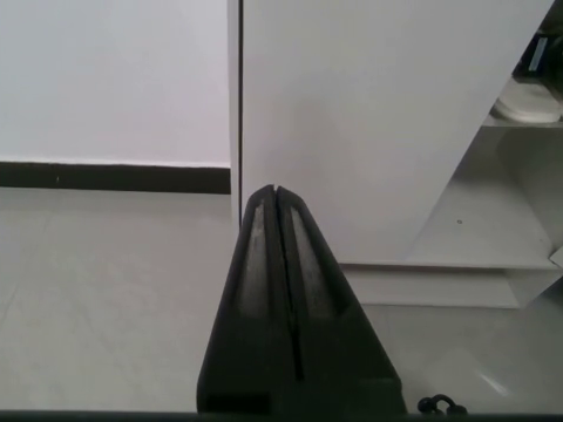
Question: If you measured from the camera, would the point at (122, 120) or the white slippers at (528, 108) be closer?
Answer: The white slippers at (528, 108)

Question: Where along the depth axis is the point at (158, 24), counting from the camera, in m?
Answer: 0.527m

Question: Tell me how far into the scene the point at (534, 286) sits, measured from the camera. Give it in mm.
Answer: 636mm

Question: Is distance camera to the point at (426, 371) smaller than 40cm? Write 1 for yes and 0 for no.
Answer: 0

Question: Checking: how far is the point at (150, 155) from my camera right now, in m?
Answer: 0.689m

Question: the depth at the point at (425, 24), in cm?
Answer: 30.2cm

